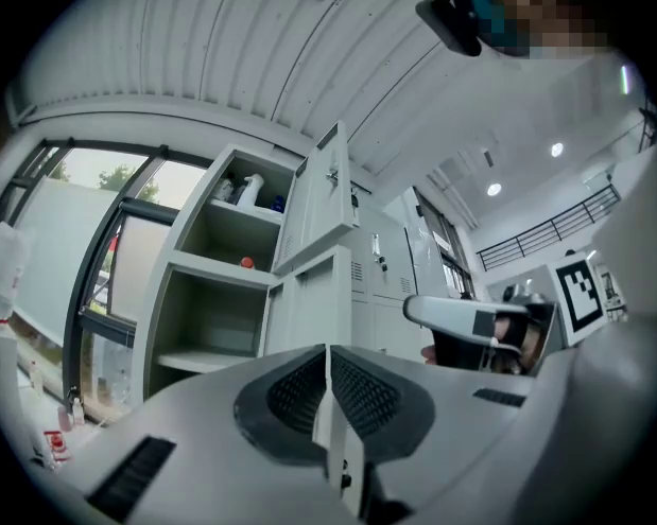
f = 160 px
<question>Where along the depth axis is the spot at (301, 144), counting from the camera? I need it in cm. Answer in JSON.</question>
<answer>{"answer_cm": 123.4}</answer>
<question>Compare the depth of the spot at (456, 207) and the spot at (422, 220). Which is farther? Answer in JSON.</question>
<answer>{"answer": "spot at (456, 207)"}</answer>
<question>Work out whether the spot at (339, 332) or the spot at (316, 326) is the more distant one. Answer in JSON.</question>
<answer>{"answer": "spot at (316, 326)"}</answer>
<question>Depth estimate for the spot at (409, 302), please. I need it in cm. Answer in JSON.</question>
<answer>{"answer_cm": 13.4}</answer>
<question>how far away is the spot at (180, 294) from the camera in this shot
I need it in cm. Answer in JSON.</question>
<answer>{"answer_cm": 37.7}</answer>
